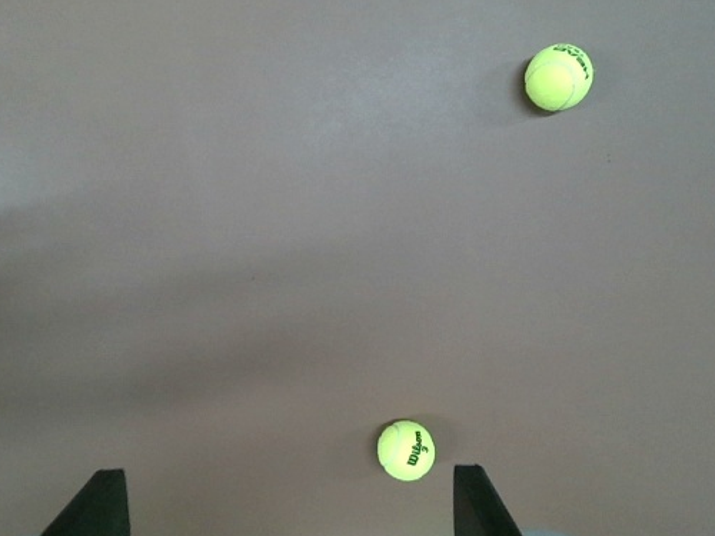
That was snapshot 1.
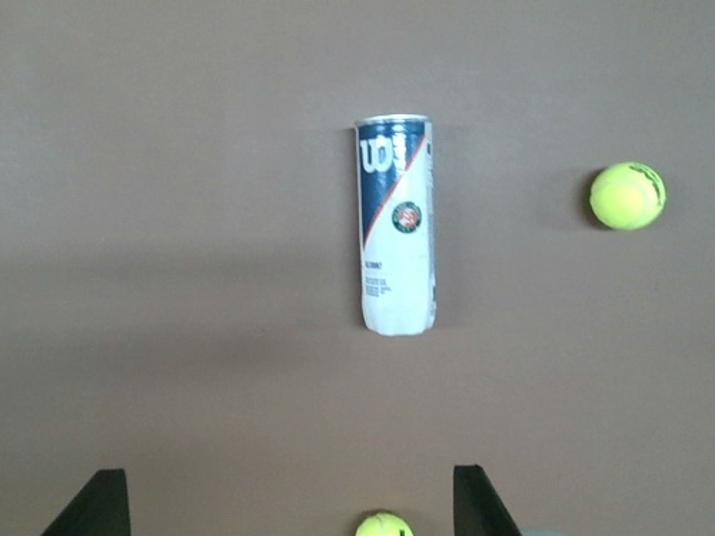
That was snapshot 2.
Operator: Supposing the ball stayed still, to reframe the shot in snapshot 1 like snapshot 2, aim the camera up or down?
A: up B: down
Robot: A: up
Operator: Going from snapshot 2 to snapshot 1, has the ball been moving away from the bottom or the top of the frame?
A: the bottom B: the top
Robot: A: the bottom
